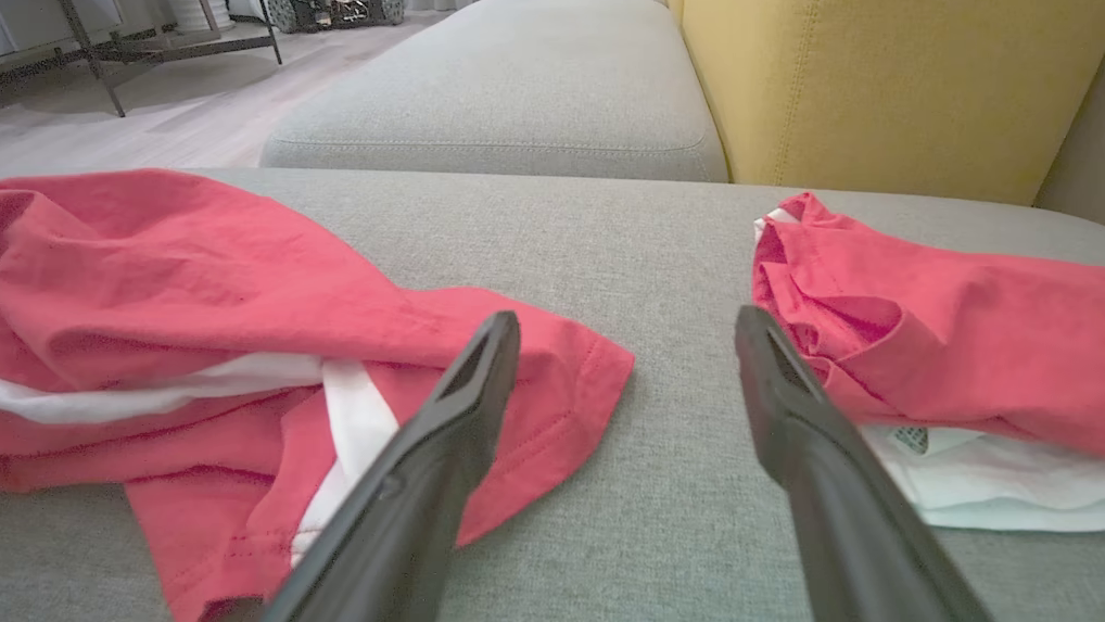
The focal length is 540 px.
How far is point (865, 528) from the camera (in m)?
0.063
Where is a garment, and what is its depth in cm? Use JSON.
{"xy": [177, 352], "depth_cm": 17.0}
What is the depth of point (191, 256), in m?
0.204
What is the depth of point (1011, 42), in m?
0.460
